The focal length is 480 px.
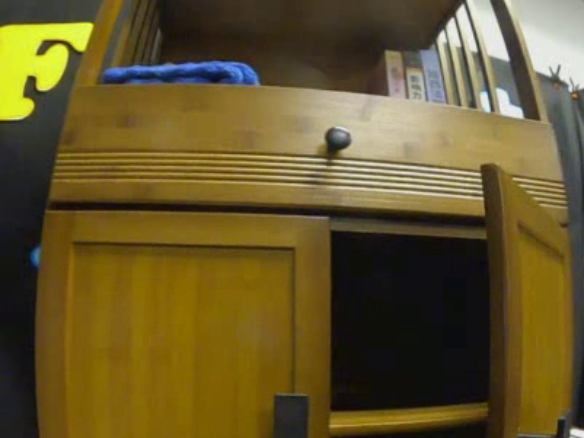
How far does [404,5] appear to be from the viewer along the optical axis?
2.902 feet

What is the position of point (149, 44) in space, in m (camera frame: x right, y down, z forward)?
(-0.282, -0.403, 0.846)

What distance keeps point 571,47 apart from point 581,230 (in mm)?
1070

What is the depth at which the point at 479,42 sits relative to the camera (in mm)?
785

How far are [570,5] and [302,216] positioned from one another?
238.8 cm

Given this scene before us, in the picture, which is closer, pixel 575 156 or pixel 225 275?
pixel 225 275

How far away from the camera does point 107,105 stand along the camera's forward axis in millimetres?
492

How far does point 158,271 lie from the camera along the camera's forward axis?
0.445m

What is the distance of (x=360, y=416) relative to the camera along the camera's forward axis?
461mm

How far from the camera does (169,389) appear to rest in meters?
0.418

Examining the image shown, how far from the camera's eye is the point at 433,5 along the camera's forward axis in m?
0.874

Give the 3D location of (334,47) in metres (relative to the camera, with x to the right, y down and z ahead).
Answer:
(0.097, -0.462, 1.030)

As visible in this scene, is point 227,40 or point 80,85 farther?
point 227,40

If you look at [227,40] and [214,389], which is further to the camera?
[227,40]

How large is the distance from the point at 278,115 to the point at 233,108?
0.051 metres

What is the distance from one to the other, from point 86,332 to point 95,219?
0.130m

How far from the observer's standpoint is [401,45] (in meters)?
1.019

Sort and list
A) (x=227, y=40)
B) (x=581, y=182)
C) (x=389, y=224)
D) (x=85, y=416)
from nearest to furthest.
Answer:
1. (x=85, y=416)
2. (x=389, y=224)
3. (x=227, y=40)
4. (x=581, y=182)

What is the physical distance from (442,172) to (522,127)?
0.157 m

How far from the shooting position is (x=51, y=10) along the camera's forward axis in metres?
1.040

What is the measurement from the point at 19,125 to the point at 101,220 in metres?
0.694

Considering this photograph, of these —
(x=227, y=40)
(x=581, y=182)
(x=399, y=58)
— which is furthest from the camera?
(x=581, y=182)

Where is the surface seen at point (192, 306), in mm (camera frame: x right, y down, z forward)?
(-98, 96, 442)
